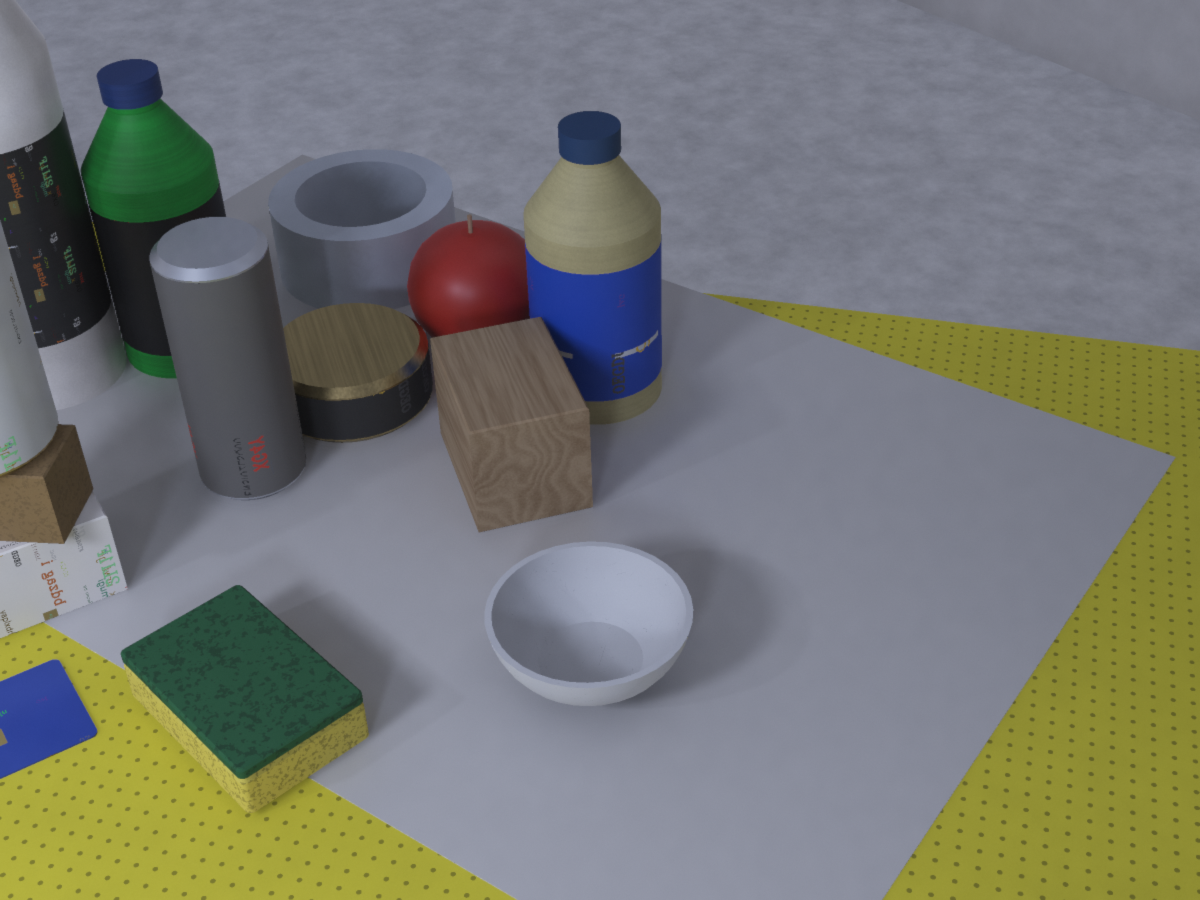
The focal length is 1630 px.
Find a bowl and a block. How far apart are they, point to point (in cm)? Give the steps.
Bowl: at (589, 622), depth ≈ 72.2 cm
Block: at (513, 423), depth ≈ 74.4 cm
Difference across the image ≈ 9.5 cm
Depth difference = 74.4 - 72.2 = 2.2 cm
Straight-line distance = sqrt(difference across the image^2 + depth difference^2) = sqrt(9.5^2 + 2.2^2) = 9.8 cm
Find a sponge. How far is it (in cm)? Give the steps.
Pixel: (245, 696)
Opposite edges: (186, 750), (301, 638)
Apparent size = sqrt((301 - 186)^2 + (750 - 638)^2) = 161 px
Real size ≈ 6.5 cm
Depth = focal length * real size / apparent size = 1630 * 6.5 / 161 = 65.8 cm
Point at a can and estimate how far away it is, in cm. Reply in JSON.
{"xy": [357, 371], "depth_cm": 82.4}
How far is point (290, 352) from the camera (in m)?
0.838
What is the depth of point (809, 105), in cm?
311.7
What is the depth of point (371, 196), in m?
0.985
